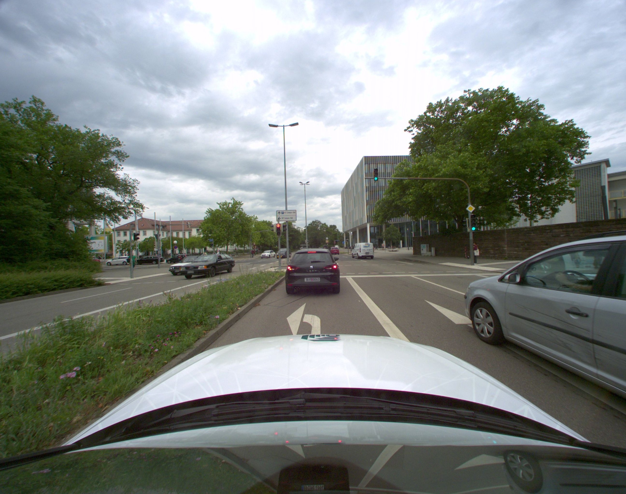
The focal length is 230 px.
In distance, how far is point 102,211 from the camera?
26299 mm

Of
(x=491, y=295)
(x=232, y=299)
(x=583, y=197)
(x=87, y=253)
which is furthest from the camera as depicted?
(x=583, y=197)

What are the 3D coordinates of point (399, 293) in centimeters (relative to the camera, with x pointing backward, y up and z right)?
(-724, -146, 253)

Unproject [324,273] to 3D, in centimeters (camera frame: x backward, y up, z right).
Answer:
(-691, -81, 21)

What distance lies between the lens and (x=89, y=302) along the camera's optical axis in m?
7.95

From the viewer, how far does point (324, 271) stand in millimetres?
7177

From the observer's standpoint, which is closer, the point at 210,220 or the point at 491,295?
the point at 491,295

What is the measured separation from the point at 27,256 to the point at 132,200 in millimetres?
14547

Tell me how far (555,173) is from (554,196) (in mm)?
3563

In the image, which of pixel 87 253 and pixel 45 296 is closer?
pixel 45 296

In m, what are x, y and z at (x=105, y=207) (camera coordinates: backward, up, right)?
(-27.64, 4.44, -24.95)

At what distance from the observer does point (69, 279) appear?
11.6 meters

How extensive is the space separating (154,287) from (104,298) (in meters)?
2.08

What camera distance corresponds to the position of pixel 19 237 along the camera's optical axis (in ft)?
50.8

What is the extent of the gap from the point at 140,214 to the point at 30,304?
2534 centimetres

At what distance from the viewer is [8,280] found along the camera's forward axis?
957 cm

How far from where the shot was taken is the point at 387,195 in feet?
83.0

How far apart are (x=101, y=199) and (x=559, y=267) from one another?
3869 cm

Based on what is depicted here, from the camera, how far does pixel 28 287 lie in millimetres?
9972

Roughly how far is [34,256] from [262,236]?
61.5 meters

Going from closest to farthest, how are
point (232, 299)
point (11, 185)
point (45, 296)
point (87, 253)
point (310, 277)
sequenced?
point (232, 299) → point (310, 277) → point (45, 296) → point (11, 185) → point (87, 253)

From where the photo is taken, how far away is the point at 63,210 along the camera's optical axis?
22080mm

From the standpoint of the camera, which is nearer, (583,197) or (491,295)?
(491,295)
